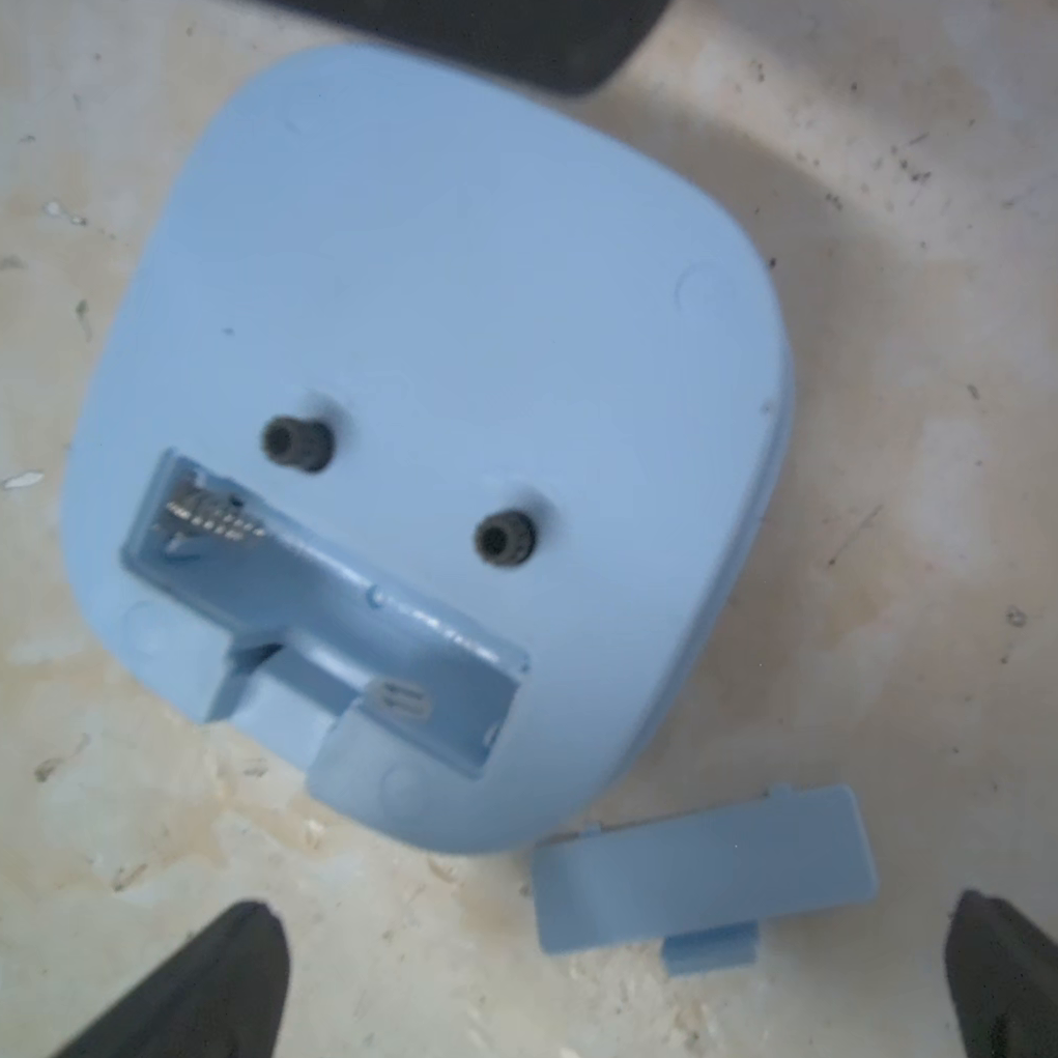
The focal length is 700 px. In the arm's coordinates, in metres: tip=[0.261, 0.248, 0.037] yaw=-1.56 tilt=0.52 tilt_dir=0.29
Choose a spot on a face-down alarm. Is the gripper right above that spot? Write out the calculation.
Face-down alarm: at (425, 284)
Where the gripper would land: (647, 834)
Gap right in the image ≈ -0.024 m
Gap up in the image ≈ 0.077 m
Image right, in the arm's axes = (cos(yaw), sin(yaw)) = (cos(-1.56), sin(-1.56)) = (0.011, -1.000)
Image up, in the arm's axes = (-sin(yaw), cos(yaw)) = (1.000, 0.011)
Move = gap right * image right + gap up * image up = -0.024 * (0.011, -1.000) + 0.077 * (1.000, 0.011) = (0.077, 0.025) m
Target = tip + move = (0.261, 0.248) + (0.077, 0.025) = (0.338, 0.273) m
Distance to move = sqrt(0.077^2 + 0.025^2) = 0.081 m
Lined up (within 0.02 m)? 0.081 >= 0.02, so no
